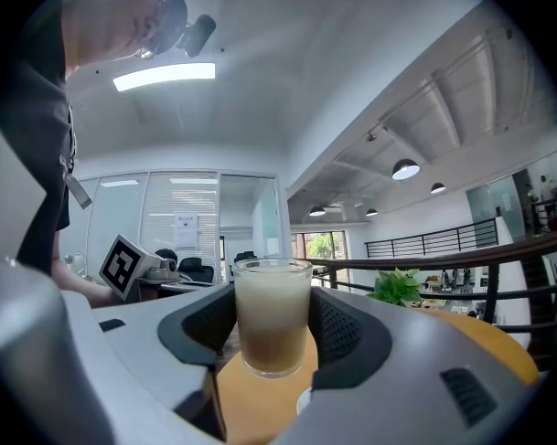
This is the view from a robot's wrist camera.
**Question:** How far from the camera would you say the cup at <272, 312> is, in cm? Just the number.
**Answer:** 7.6

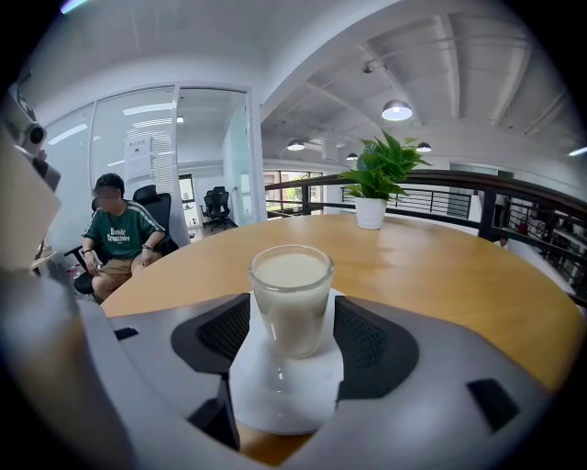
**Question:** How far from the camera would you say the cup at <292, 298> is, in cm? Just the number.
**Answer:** 6.9

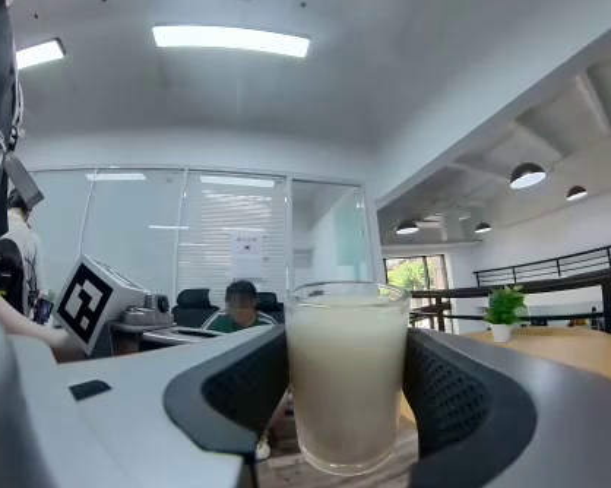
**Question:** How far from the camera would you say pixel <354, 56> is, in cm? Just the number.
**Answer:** 197.1

